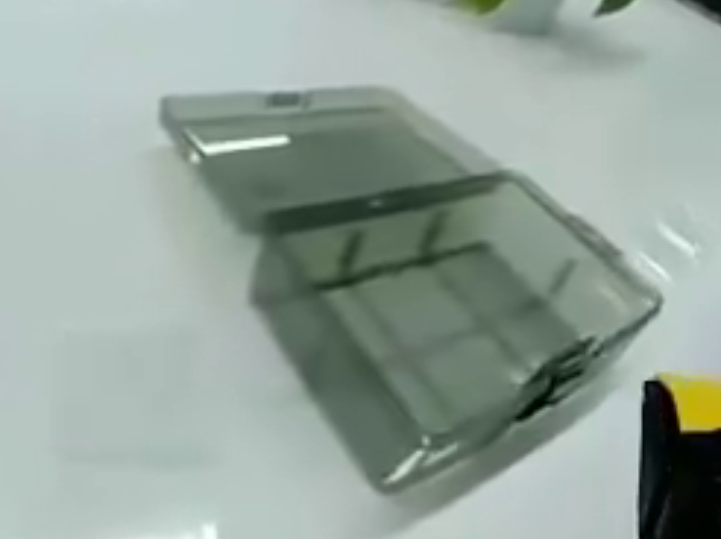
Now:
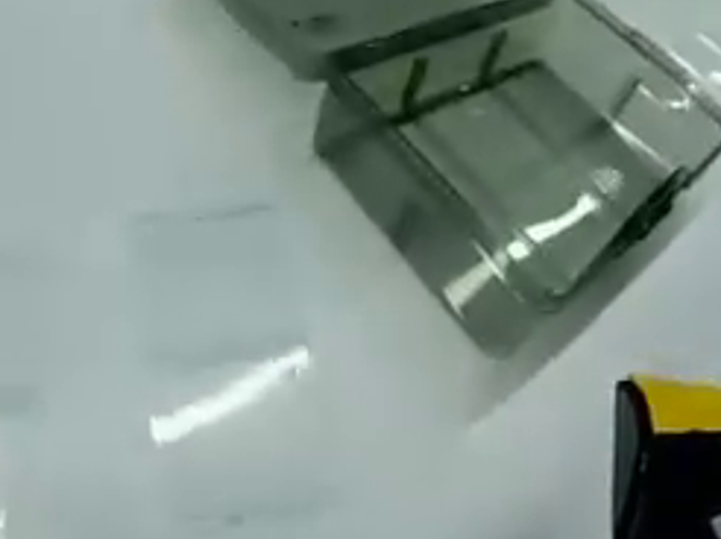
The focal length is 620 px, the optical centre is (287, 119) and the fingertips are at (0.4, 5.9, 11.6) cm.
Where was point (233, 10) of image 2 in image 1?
[195, 169]
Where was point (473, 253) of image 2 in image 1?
[382, 404]
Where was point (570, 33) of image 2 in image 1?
[513, 218]
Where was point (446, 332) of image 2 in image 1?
[346, 470]
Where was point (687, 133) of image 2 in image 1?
[612, 307]
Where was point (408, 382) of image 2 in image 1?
[303, 509]
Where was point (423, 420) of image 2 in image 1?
out of view
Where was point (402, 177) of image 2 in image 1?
[324, 333]
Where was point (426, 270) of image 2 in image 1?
[333, 415]
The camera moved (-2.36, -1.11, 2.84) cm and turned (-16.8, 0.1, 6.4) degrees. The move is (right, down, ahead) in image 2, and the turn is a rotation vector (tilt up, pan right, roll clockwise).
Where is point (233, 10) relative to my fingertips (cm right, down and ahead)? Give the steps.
Match in image 1: (195, 169)
Lens distortion: small
Without the rotation = (195, 169) rotated by (16.8, -0.1, -6.4) degrees = (188, -4)
Shift in x = 188 - 233 = -45 px
Pixels from centre = 188 - 287 = -99 px
Depth = (focal length * move right - pixels from centre * move ahead) / shift = (620 * (-2.36) - (-99) * 2.84) / (-45) = (-1463.2 - (-281.16)) / (-45) = -1182.04 / (-45) = 26.3 cm
Right of the camera = (x - centre x) * depth / focal length = (233 - 287) * 26.3 / 620 = -2.3 cm
Down from the camera = (y - centre y) * depth / focal length = (10 - 119) * 26.3 / 620 = -4.6 cm
From the fingertips = (right, down, depth) - fingertips = (-2.3, -4.6, 26.3) - (0.4, 5.9, 11.6) = (-2.7, -10.5, 14.7) cm
Between the fingers? no
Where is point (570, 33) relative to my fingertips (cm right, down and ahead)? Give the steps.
Match in image 1: (513, 218)
Lens distortion: too large to triangulate
Depth by eye: about 29.7 cm
Right of the camera: about 14.7 cm
Down from the camera: about -4.5 cm
From the fingertips = (right, down, depth) - fingertips = (14.7, -4.5, 29.7) - (0.4, 5.9, 11.6) = (14.3, -10.4, 18.1) cm
Between the fingers? no
